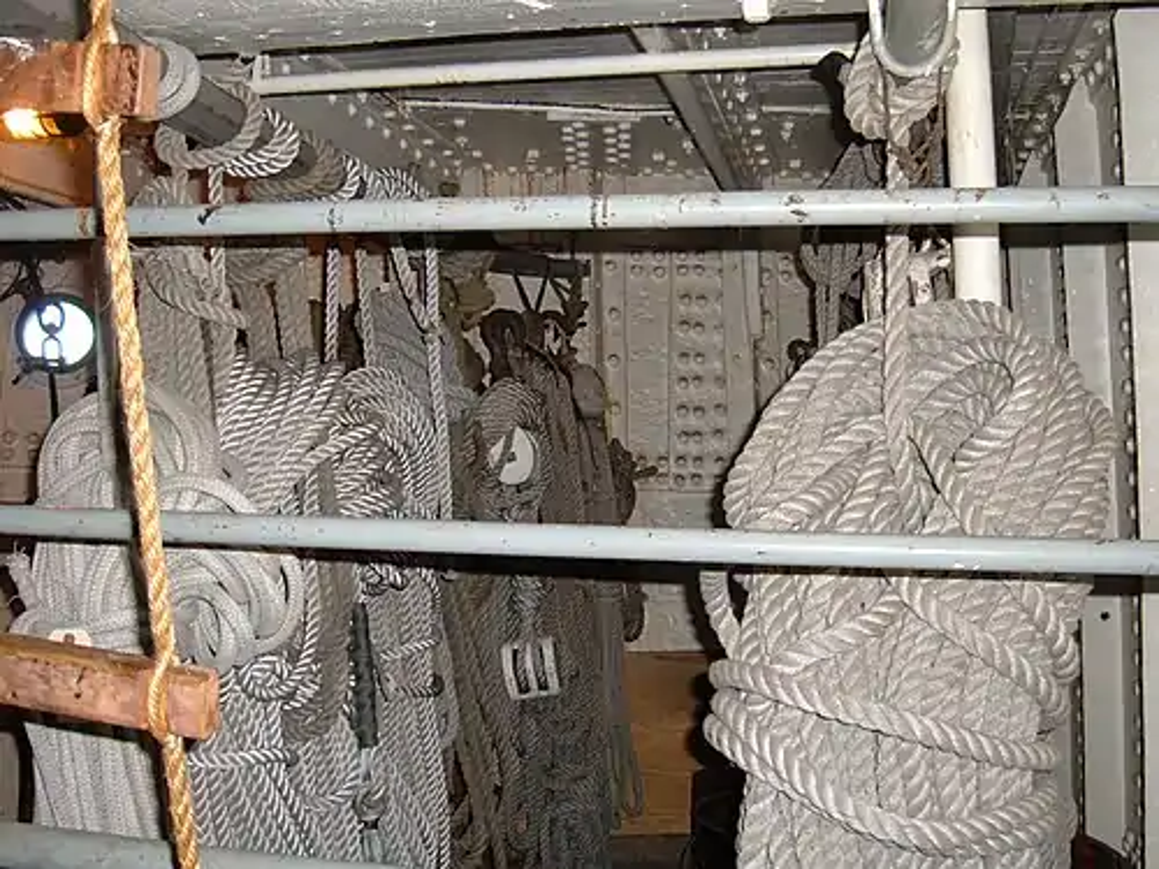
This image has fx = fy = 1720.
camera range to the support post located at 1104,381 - 147 inches
